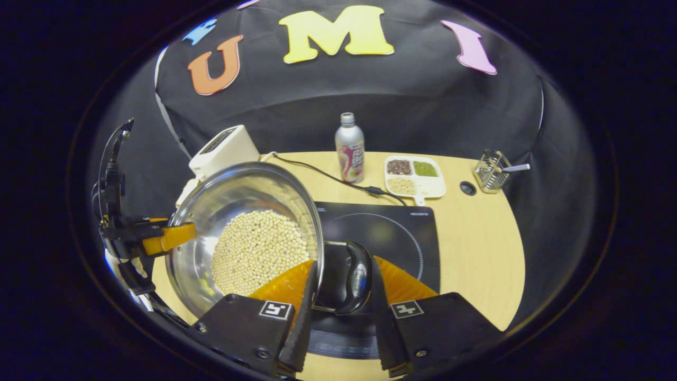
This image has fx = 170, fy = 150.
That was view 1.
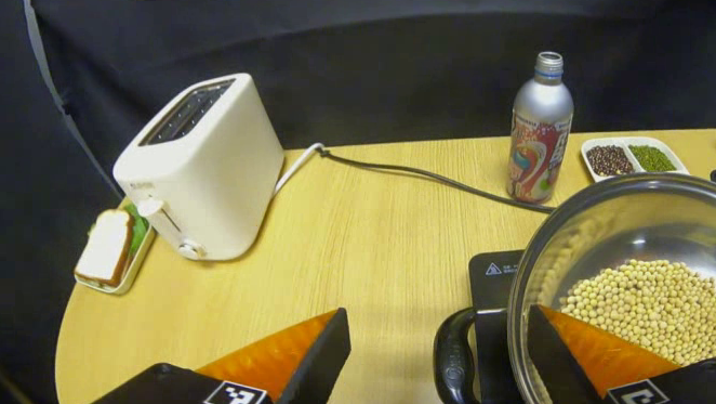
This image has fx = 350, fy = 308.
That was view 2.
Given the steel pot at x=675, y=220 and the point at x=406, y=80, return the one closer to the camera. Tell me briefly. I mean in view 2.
Looks like the steel pot at x=675, y=220.
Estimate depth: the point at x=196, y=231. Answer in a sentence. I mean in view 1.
The depth is 20.2 centimeters.
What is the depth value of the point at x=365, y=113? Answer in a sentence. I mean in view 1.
It's 51.6 centimeters away.
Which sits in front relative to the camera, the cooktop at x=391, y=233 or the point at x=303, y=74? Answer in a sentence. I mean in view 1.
The cooktop at x=391, y=233 sits closer.
